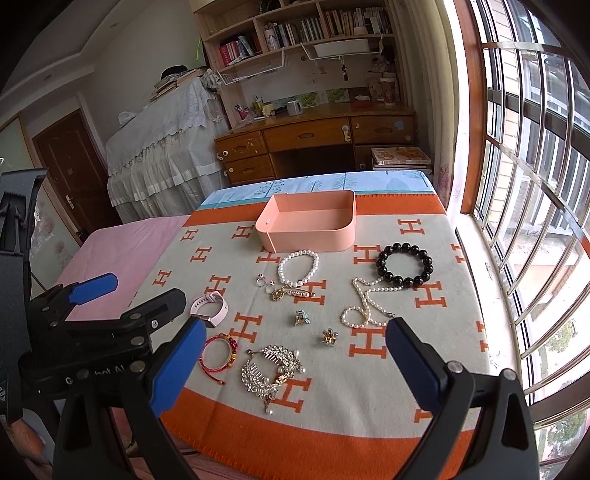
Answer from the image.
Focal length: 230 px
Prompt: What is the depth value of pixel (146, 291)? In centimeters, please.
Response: Its depth is about 43 centimeters.

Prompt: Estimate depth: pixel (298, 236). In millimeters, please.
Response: Maybe 370 millimeters.

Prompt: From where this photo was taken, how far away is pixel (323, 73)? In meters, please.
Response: Its depth is about 1.20 meters.

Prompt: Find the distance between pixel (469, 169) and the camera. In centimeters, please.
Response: 69 centimeters or so.

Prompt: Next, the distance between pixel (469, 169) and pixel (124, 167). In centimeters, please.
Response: It comes to 253 centimeters.

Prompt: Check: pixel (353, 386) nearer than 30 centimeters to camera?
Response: yes

